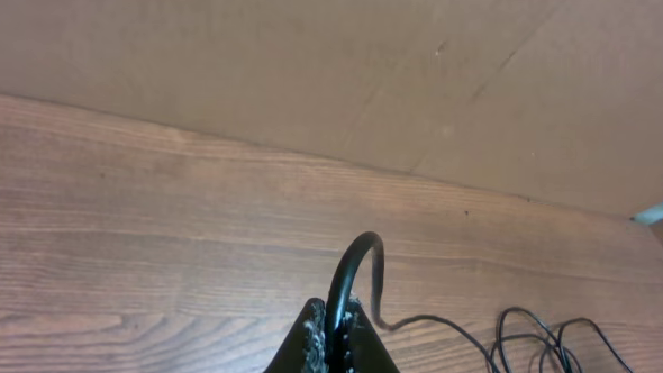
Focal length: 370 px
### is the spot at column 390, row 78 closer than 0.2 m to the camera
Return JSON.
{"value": false}

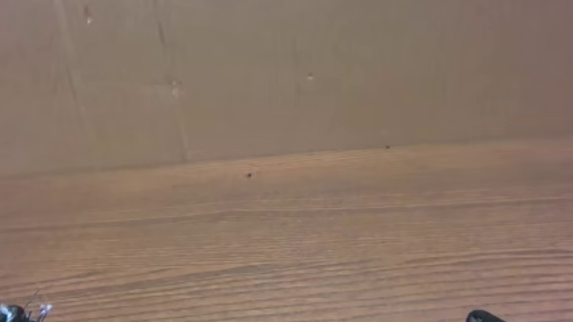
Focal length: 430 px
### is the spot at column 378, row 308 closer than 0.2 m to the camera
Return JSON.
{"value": false}

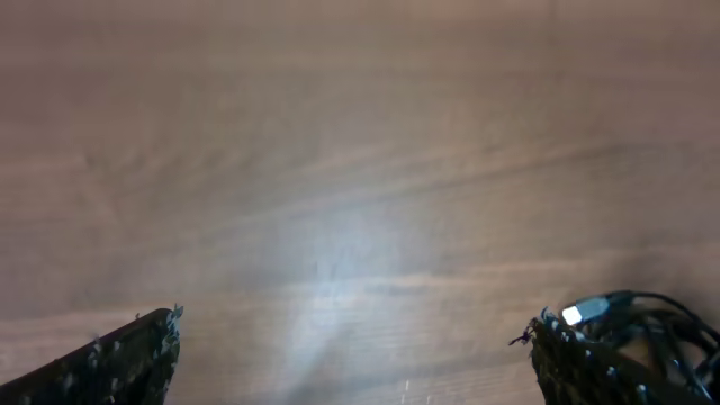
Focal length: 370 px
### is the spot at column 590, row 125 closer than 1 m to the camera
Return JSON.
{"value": true}

